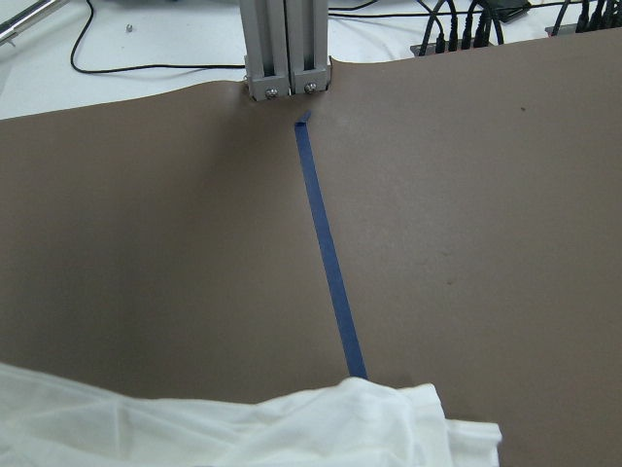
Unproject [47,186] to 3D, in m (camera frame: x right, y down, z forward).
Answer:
(-0.202, -0.035, 0.342)

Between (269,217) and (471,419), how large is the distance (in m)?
0.183

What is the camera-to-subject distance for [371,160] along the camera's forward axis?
34.9cm

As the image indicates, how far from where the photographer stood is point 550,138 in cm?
35.7

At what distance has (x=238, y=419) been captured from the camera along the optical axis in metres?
0.257

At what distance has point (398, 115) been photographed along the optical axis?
371 mm

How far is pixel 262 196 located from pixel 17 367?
0.626ft

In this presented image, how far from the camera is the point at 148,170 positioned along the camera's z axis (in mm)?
347

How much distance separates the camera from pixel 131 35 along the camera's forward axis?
1.932ft

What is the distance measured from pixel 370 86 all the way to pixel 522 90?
129mm

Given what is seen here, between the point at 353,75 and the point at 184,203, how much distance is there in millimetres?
185

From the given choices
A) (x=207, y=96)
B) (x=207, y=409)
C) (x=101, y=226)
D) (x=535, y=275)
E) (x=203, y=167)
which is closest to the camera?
(x=207, y=409)

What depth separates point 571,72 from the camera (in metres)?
0.393

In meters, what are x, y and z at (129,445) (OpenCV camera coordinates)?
(-0.102, 0.119, 0.251)

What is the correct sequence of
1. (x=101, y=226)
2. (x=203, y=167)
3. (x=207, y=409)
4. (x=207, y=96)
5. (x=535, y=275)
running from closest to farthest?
(x=207, y=409) < (x=535, y=275) < (x=101, y=226) < (x=203, y=167) < (x=207, y=96)

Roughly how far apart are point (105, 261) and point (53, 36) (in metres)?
0.441

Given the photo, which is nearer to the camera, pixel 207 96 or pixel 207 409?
pixel 207 409

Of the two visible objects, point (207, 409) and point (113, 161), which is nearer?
point (207, 409)

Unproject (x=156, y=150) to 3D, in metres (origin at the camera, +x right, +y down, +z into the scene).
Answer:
(-0.123, -0.065, 0.357)

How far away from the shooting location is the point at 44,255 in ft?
1.027

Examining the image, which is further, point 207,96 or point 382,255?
point 207,96

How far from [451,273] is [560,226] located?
90mm

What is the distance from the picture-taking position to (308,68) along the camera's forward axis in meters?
0.361
